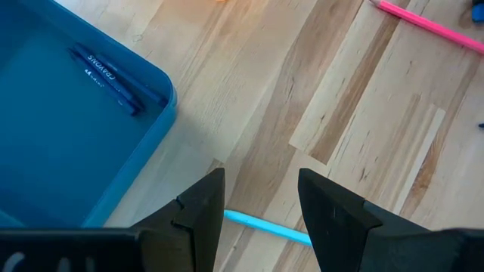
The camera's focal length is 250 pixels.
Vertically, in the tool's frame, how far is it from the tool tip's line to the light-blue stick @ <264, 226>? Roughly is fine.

10 cm down.

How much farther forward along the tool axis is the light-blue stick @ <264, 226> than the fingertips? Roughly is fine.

9 cm.

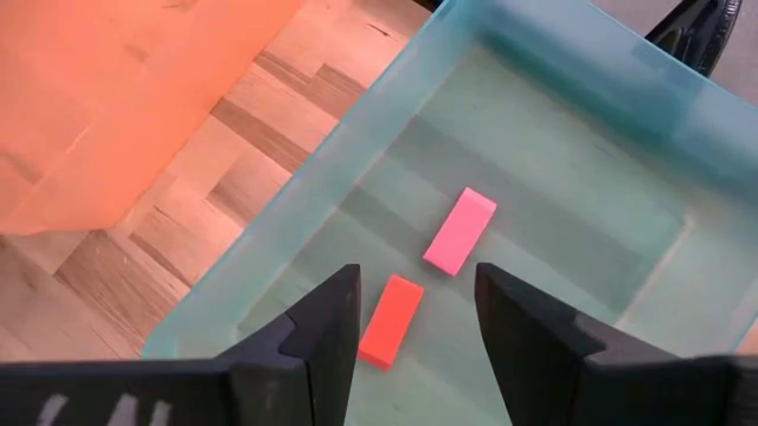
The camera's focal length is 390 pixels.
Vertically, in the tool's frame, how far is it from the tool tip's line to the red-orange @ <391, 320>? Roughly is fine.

7 cm down.

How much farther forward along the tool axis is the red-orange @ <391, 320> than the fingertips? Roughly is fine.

8 cm.

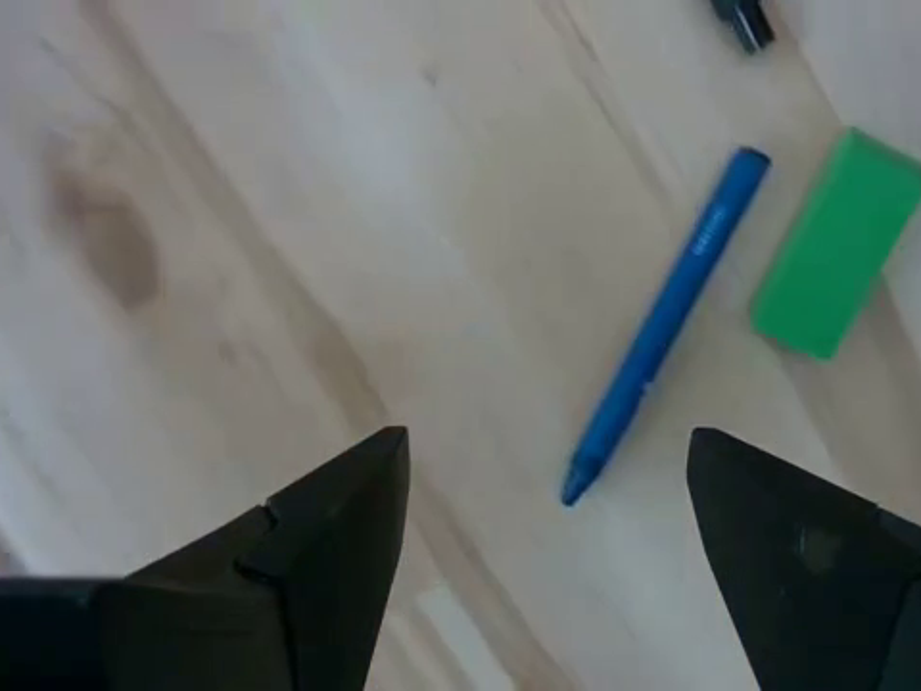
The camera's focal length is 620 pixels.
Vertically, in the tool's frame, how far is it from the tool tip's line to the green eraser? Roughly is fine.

3 cm up.

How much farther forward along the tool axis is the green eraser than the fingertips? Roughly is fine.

4 cm.

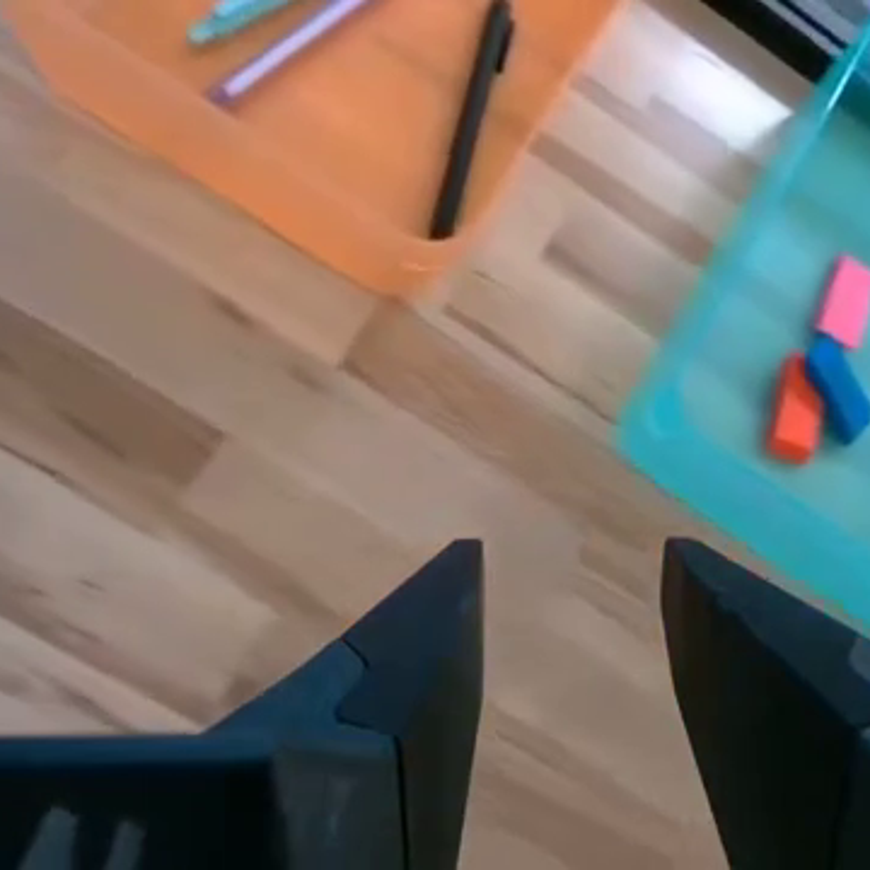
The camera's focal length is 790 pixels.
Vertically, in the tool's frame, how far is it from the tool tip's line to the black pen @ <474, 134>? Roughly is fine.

6 cm up.

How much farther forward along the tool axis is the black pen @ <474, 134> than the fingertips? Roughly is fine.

27 cm.

